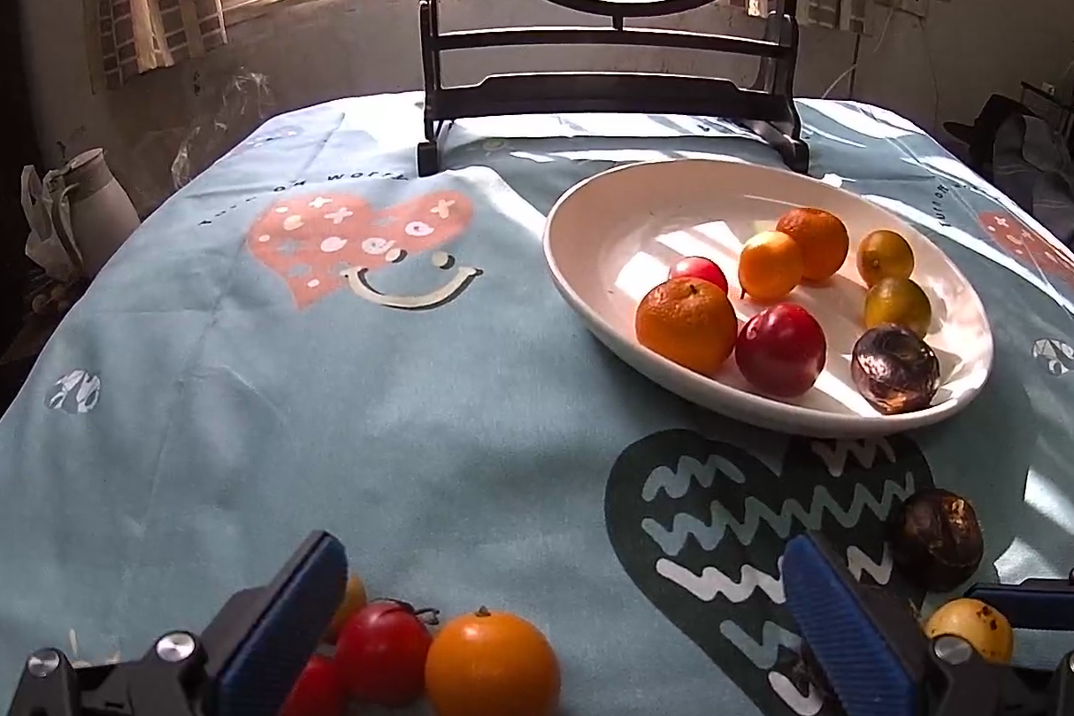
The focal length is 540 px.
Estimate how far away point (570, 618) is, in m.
0.166
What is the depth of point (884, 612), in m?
0.076
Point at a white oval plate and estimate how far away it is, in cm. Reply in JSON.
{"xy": [614, 234], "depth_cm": 31.7}
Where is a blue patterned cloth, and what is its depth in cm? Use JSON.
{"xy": [339, 342], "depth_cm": 25.5}
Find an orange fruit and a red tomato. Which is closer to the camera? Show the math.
Orange fruit: pixel (687, 323), depth ≈ 21.6 cm
Red tomato: pixel (383, 646), depth ≈ 13.4 cm
Comparison: 13.4 < 21.6
Closer to the camera: red tomato
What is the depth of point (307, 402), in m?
0.225
